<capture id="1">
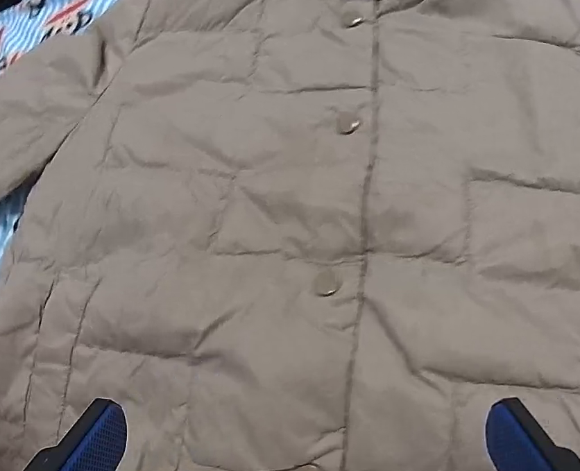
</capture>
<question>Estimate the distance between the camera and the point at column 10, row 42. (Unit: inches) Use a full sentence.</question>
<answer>In camera coordinates, the point at column 10, row 42 has a depth of 16.5 in.</answer>
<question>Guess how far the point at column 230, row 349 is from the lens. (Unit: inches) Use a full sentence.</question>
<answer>Relative to the camera, the point at column 230, row 349 sits at a depth of 8.7 in.</answer>
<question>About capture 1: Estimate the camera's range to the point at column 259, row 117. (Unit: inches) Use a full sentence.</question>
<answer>The distance between the lens and the point at column 259, row 117 is 11.1 in.</answer>
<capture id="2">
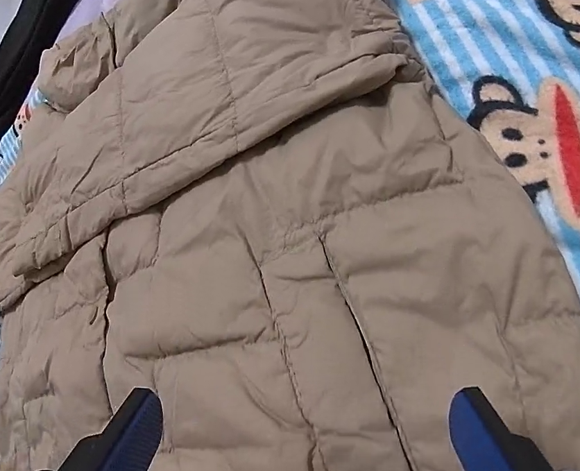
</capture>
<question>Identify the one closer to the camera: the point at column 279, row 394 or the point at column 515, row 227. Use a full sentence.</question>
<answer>Out of the point at column 279, row 394 and the point at column 515, row 227, closest to the camera is the point at column 515, row 227.</answer>
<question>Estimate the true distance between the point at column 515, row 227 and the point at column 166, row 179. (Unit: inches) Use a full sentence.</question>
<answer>The straight-line distance between the point at column 515, row 227 and the point at column 166, row 179 is 8.0 in.</answer>
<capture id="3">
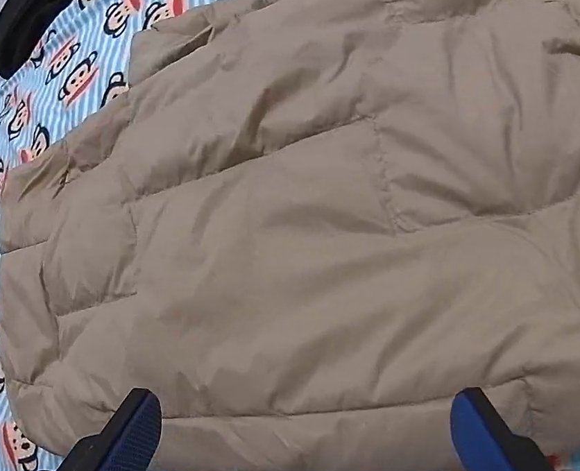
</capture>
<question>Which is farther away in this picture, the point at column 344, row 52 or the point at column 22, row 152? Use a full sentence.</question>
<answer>Of the point at column 344, row 52 and the point at column 22, row 152, the one with the larger depth is the point at column 22, row 152.</answer>
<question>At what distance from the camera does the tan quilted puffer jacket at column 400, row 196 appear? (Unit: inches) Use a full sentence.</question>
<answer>The tan quilted puffer jacket at column 400, row 196 lies at roughly 7.1 in from the camera.</answer>
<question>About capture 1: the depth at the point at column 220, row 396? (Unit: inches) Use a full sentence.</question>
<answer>The depth of the point at column 220, row 396 is 8.5 in.</answer>
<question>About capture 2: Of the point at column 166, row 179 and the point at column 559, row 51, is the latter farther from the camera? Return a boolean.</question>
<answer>False</answer>
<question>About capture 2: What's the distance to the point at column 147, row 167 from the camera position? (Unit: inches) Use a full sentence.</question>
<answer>The distance from the camera to the point at column 147, row 167 is 10.9 in.</answer>
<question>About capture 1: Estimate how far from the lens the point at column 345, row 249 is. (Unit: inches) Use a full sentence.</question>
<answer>Looking through the camera, the point at column 345, row 249 is about 9.3 in away.</answer>
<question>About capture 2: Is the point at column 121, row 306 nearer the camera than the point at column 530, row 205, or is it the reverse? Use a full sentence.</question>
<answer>Out of the point at column 121, row 306 and the point at column 530, row 205, closest to the camera is the point at column 530, row 205.</answer>
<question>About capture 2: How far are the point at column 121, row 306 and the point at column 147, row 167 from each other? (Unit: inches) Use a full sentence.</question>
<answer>The 3D distance between the point at column 121, row 306 and the point at column 147, row 167 comes to 3.8 in.</answer>
